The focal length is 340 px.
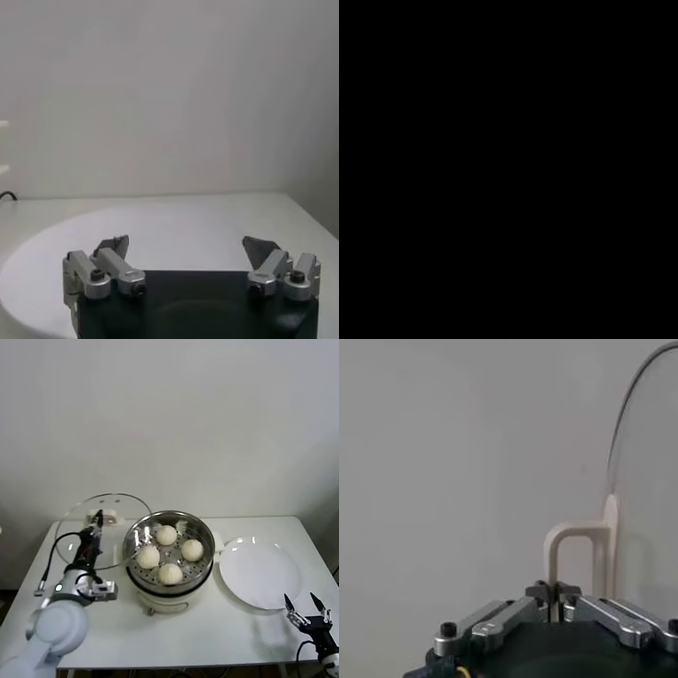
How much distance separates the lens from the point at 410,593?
55.6 cm

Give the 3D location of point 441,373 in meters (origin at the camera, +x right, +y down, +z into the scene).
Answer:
(-0.102, -0.207, 0.532)

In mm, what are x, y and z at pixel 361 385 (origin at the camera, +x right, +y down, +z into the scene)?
(-224, -188, 540)

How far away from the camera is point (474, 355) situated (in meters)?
0.527

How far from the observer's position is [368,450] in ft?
1.788

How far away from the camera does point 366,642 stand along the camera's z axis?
0.561 m

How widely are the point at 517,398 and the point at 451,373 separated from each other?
10.8 centimetres

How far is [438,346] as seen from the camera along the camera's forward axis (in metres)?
0.530

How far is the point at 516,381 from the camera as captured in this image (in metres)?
0.523

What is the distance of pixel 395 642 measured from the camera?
1.839 ft

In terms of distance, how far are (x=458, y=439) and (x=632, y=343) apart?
301 millimetres

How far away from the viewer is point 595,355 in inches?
20.10

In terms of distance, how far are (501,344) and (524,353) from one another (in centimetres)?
3.7

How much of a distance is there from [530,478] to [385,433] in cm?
23.3

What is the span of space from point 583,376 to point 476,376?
0.533 ft

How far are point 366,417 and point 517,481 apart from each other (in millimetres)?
251

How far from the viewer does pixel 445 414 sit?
1.755 ft

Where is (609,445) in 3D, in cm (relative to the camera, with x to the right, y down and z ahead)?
(15.7, -9.8, 52.3)
